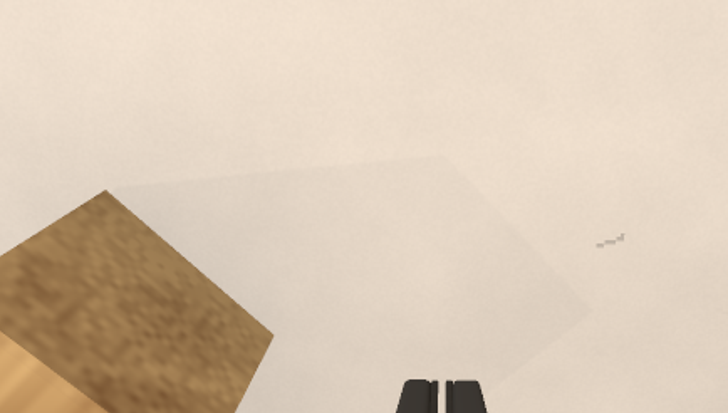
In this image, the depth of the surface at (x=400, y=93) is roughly 13.6cm.
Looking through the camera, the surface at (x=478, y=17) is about 13.0cm away.
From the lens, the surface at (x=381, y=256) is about 14.7cm away.
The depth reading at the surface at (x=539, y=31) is 12.9cm.
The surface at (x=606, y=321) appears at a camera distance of 14.5cm.
